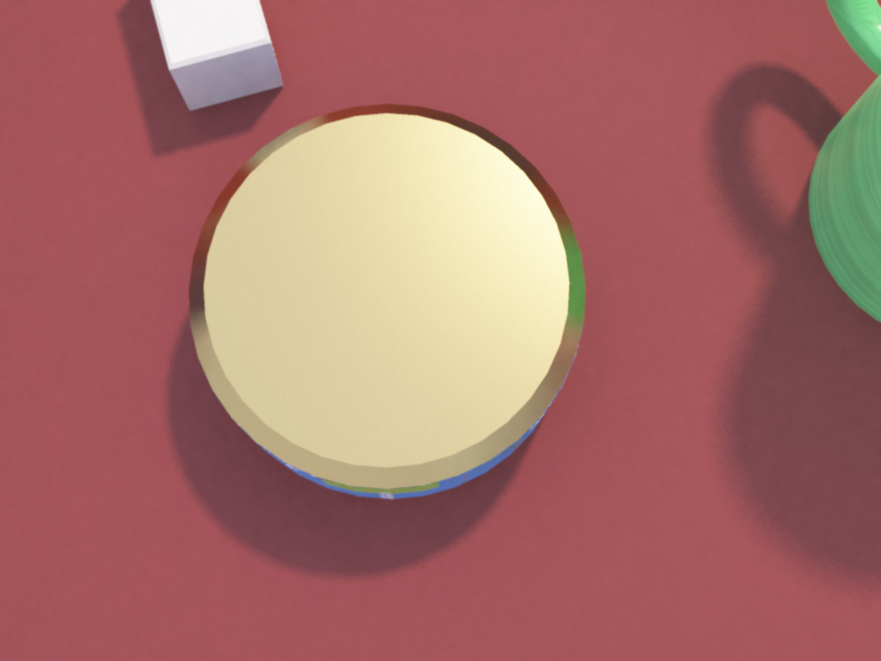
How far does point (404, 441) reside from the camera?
0.240 meters

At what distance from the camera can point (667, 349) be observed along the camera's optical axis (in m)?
0.280

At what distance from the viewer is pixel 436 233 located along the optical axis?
9.83 inches

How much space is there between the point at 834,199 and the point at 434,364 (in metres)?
0.103

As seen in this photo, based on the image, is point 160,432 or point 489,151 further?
point 160,432

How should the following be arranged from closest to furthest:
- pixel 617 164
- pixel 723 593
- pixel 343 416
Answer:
pixel 343 416 → pixel 723 593 → pixel 617 164

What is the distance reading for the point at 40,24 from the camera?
0.298 meters

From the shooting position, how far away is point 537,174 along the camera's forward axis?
0.256m

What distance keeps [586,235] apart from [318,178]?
0.071 m

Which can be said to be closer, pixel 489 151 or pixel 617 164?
pixel 489 151

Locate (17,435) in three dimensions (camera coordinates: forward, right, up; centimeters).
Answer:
(27.5, -9.9, -2.5)

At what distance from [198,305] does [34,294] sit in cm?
5.8

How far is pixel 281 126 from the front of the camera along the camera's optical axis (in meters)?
0.292

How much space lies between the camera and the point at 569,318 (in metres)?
0.247

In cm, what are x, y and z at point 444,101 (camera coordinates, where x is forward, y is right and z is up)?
(29.4, 0.1, 5.7)

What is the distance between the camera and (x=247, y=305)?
0.807 ft

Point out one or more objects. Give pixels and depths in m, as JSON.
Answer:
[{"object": "can", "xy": [387, 299], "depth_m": 0.247}]

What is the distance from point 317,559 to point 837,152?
5.99 inches
